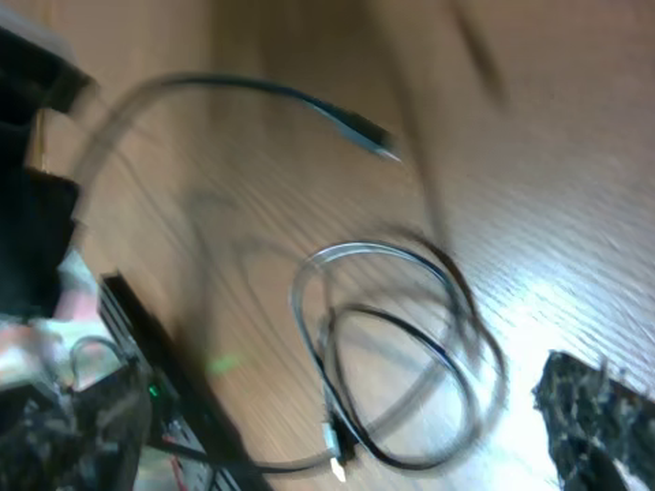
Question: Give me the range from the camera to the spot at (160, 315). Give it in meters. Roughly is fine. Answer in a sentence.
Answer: Looking through the camera, the spot at (160, 315) is about 0.49 meters away.

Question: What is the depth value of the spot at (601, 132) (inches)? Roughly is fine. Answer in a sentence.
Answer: The spot at (601, 132) lies at roughly 7 inches from the camera.

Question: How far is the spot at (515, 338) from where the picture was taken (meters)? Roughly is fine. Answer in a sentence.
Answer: The camera is separated from the spot at (515, 338) by 0.20 meters.

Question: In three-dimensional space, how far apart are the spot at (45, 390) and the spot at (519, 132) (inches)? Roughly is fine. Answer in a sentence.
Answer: The distance from the spot at (45, 390) to the spot at (519, 132) is 17 inches.

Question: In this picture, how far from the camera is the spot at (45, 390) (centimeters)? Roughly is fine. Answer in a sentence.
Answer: The spot at (45, 390) lies at roughly 39 centimeters from the camera.

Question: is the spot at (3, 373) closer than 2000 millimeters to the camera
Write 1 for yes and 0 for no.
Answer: 1

